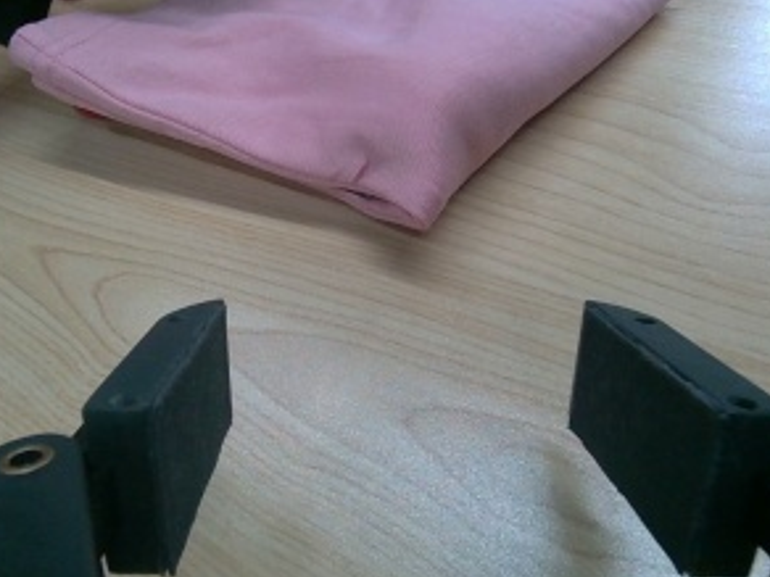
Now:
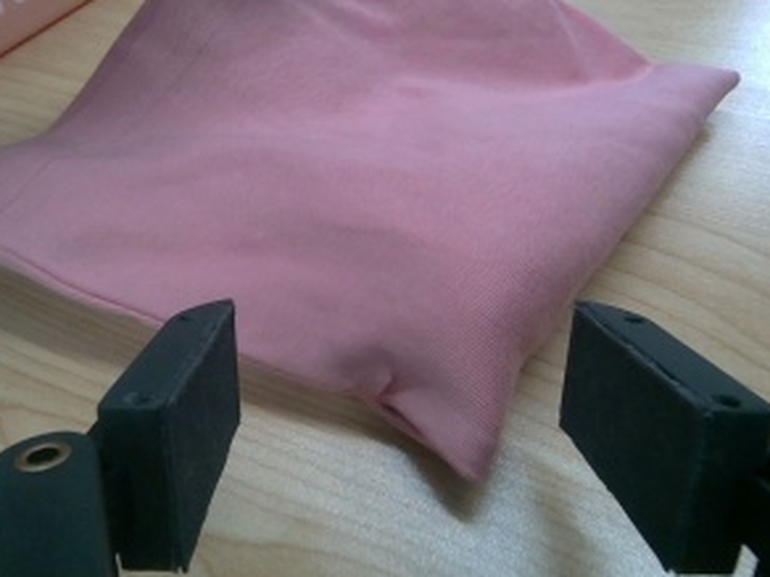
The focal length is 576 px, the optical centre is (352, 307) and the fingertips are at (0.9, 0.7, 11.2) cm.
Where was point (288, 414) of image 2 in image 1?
[285, 218]
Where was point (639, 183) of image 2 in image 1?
[583, 44]
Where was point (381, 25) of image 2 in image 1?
out of view
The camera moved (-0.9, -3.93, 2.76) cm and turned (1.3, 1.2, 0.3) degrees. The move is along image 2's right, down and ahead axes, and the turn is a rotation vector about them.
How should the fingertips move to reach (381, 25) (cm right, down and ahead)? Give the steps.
In image 1: out of view, so can't triangulate
Depth ~ 20.6 cm
Right of the camera = (x - centre x) * depth / focal length = (381 - 352) * 20.6 / 576 = 1.0 cm
Down from the camera = (y - centre y) * depth / focal length = (25 - 307) * 20.6 / 576 = -10.1 cm
Offset = (right, down, depth) - fingertips = (1.0, -10.1, 20.6) - (0.9, 0.7, 11.2) = (0.1, -10.8, 9.4) cm
Between the fingers? no
